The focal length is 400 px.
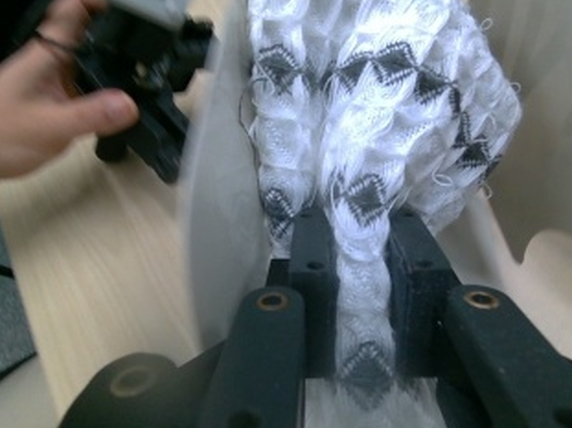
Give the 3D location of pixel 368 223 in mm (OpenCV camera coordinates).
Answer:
(18, 2, 86)

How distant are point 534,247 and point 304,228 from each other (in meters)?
0.185

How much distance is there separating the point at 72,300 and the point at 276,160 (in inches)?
9.34

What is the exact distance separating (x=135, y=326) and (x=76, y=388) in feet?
0.154

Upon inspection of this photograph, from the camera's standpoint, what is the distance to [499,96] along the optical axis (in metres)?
0.094

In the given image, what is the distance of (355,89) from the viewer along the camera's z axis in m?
0.091

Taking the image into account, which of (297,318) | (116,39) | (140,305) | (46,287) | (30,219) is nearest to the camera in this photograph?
(297,318)

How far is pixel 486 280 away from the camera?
0.694 ft

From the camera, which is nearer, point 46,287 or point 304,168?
point 304,168

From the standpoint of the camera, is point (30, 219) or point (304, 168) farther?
point (30, 219)

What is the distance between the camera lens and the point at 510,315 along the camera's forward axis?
6.2cm

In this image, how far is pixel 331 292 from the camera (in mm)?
78

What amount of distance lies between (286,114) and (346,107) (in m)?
0.016

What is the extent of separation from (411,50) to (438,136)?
0.066 ft

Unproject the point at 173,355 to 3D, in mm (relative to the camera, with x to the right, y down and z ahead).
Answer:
(-65, 83, 240)

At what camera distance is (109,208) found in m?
0.313

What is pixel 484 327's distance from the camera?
0.196 feet

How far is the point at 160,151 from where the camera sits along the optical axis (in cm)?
24.1

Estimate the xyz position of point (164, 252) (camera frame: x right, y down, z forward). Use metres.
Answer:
(-0.082, 0.026, 0.279)

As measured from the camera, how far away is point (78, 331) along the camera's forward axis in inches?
10.49

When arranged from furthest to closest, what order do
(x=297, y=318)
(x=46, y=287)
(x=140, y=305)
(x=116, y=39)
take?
(x=46, y=287)
(x=140, y=305)
(x=116, y=39)
(x=297, y=318)

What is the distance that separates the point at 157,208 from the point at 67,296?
0.083m

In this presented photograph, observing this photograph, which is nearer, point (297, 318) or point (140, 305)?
point (297, 318)
